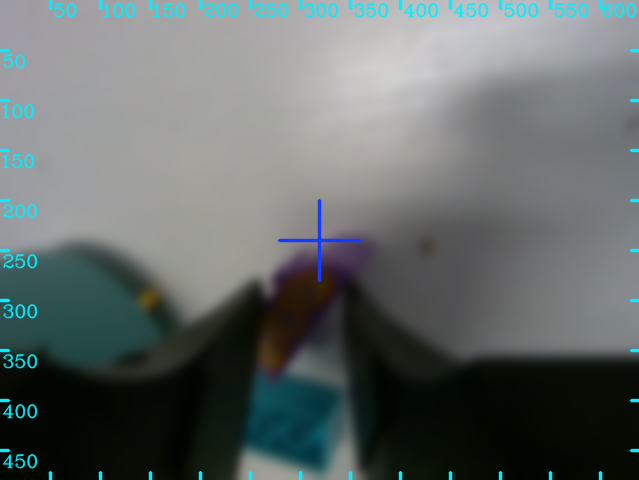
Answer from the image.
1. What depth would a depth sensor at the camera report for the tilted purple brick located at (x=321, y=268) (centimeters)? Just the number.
13.7
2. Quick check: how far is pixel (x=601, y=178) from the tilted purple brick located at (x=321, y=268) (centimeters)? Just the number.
9.5
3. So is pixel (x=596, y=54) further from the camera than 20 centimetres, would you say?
No.
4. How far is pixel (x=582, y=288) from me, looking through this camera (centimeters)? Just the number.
13.6
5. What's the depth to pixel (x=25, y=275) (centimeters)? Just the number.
17.2
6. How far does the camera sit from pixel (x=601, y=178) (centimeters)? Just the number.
12.4
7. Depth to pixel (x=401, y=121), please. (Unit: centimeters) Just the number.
14.1
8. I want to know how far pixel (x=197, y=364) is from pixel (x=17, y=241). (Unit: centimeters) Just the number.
23.7
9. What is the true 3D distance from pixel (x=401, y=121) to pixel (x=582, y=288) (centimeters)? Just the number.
8.7
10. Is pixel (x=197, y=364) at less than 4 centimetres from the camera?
No.
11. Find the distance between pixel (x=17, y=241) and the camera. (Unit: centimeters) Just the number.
24.2
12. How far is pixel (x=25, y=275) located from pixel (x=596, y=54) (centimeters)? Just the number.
23.2
